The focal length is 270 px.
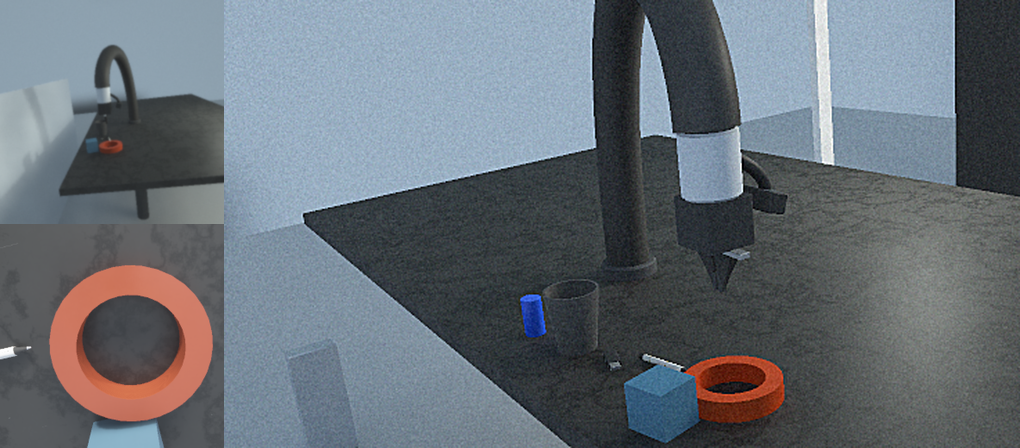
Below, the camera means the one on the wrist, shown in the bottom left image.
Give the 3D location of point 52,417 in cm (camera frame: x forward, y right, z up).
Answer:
(23.2, -5.1, -7.0)

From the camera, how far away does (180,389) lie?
191 millimetres

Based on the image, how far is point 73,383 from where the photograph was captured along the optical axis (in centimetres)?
19.6

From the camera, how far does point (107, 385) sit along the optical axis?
0.685 feet

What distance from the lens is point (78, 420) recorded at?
231mm

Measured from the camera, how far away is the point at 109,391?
20.1 cm

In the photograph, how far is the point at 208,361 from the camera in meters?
0.184

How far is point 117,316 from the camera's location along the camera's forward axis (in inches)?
8.09

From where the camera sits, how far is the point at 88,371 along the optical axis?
0.668 ft

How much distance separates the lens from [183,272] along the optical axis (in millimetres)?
194
